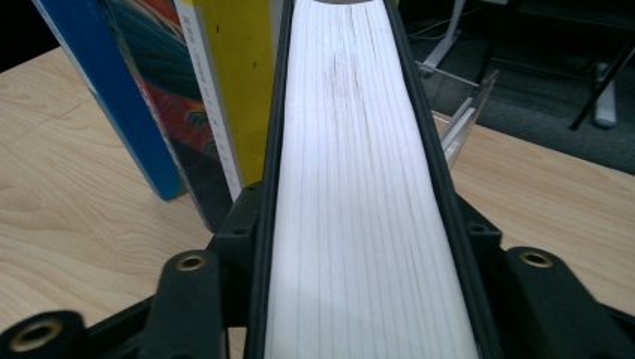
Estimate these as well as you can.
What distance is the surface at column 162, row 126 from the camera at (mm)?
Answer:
Around 205 millimeters.
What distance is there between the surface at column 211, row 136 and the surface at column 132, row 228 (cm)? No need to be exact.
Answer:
Around 15 centimeters.
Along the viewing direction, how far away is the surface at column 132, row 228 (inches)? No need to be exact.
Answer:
Around 12 inches.
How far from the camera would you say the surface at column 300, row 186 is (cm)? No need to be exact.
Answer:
Around 8 centimeters.
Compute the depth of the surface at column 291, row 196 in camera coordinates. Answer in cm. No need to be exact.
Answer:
Around 8 centimeters.
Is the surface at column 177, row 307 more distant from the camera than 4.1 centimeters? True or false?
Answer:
True.
